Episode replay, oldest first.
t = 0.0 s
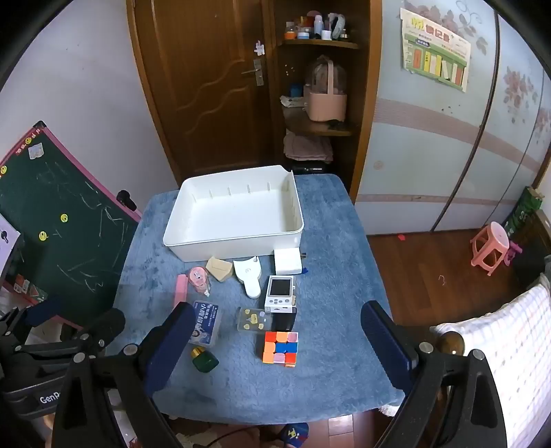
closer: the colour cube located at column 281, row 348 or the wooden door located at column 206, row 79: The colour cube.
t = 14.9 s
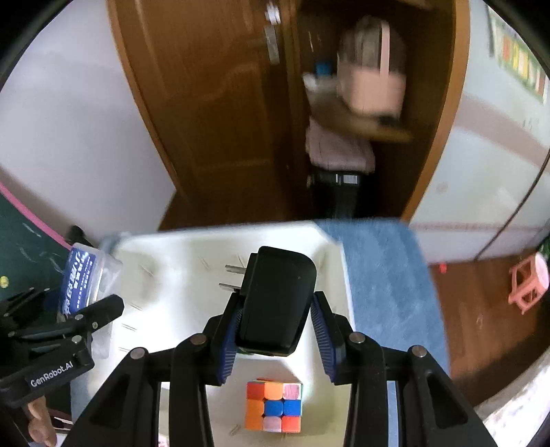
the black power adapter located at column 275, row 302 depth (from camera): 9.9 cm.
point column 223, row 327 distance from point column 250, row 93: 109.5 cm.
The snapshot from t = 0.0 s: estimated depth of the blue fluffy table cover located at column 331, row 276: 44.1 cm.
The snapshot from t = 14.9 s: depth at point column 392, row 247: 29.7 cm.
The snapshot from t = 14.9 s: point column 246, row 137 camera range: 107.1 cm.
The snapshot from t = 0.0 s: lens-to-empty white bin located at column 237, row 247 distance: 43.8 cm.
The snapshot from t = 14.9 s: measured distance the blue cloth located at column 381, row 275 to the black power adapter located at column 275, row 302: 23.0 cm.
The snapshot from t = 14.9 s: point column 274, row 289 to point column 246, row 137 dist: 116.0 cm.
